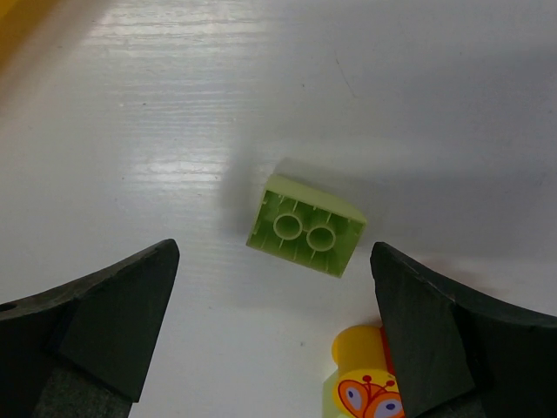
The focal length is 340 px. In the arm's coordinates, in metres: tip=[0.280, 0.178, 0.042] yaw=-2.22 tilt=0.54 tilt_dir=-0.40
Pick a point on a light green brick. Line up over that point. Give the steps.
Light green brick: pixel (306, 227)
Where the gripper would land: (277, 240)
Gap right in the picture ≈ 0.013 m
Gap up in the picture ≈ 0.006 m
Picture right, in the arm's axes = (cos(yaw), sin(yaw)) = (cos(-2.22), sin(-2.22)) = (-0.605, -0.797)
Picture up, in the arm's axes = (-sin(yaw), cos(yaw)) = (0.797, -0.605)
Move = gap right * picture right + gap up * picture up = 0.013 * (-0.605, -0.797) + 0.006 * (0.797, -0.605) = (-0.003, -0.014) m
Goal = tip + move = (0.280, 0.178) + (-0.003, -0.014) = (0.277, 0.164) m
Distance to move = sqrt((-0.003)^2 + (-0.014)^2) = 0.014 m
Lined up before moving (within 0.02 m)? 0.014 < 0.02, so yes
